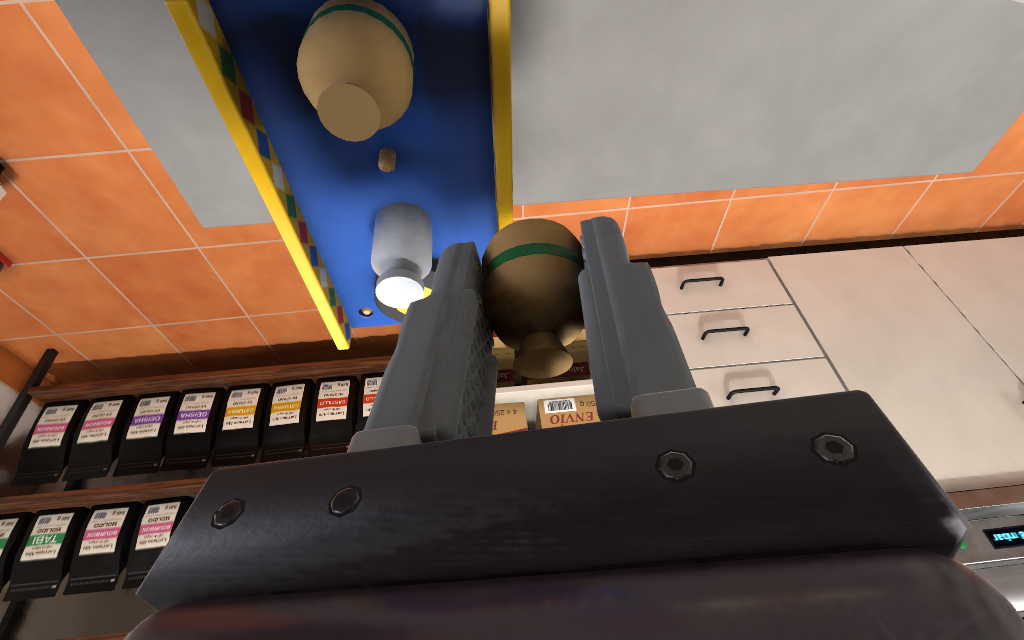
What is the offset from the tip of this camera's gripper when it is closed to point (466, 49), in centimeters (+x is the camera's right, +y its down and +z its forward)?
(-2.2, -7.2, 0.6)

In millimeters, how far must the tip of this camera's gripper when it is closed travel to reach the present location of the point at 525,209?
1317

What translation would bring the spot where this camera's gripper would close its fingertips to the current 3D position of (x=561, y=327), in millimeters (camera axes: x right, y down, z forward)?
(6, 18, -21)

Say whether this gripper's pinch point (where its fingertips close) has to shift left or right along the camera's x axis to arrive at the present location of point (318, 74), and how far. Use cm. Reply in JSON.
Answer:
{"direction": "left", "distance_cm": 5.9}

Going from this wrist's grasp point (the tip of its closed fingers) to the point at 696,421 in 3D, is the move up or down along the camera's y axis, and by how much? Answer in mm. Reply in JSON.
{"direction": "down", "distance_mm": 29}

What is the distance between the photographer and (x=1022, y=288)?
1449mm

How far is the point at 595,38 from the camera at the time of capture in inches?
10.81

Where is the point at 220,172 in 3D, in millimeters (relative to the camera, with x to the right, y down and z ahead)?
(-188, -95, 316)

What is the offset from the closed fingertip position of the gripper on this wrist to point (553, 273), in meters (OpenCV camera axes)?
(0.004, 0.003, -0.023)

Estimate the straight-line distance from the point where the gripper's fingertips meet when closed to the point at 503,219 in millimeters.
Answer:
52

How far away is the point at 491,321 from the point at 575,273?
2.7cm

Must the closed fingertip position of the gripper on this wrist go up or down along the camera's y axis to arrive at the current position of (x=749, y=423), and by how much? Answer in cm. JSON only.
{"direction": "down", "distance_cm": 2.9}

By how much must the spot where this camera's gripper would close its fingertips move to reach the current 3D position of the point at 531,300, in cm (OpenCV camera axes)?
(-0.2, 1.0, -2.5)

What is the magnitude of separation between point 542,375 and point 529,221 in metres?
0.04

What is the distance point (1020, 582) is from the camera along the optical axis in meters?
1.09

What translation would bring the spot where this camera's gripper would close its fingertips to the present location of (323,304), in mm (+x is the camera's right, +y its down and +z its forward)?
(-94, 8, 73)

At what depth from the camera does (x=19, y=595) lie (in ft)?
4.28

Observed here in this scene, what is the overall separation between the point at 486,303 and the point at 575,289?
2.5 centimetres

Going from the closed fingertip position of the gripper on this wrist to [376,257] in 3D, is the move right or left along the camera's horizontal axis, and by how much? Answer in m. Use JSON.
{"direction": "left", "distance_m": 0.060}

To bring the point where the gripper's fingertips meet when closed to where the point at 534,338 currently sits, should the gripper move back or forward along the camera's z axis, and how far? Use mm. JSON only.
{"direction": "back", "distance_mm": 24}
